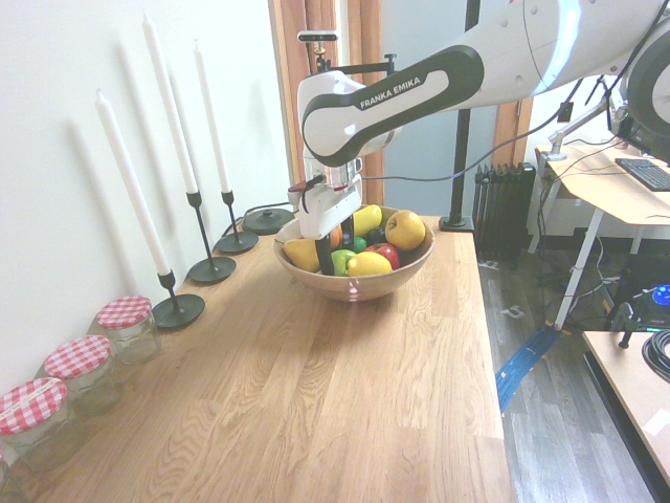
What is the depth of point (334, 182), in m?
0.699
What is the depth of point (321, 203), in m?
0.679
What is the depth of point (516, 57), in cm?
45.4
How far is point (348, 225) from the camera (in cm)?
80.9
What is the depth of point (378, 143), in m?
0.609
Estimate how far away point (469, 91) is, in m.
0.470
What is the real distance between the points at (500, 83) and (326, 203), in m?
0.325
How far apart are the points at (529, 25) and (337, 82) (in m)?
0.286
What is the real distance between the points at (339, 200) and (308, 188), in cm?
9.2
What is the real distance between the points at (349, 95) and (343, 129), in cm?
4.2
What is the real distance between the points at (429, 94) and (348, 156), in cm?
13.5
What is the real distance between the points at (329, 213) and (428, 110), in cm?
26.6
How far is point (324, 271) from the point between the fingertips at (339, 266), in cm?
5.1
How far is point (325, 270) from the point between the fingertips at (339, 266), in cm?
5.2
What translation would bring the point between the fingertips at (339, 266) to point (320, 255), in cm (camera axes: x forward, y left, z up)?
-6.1, 3.5, 2.3
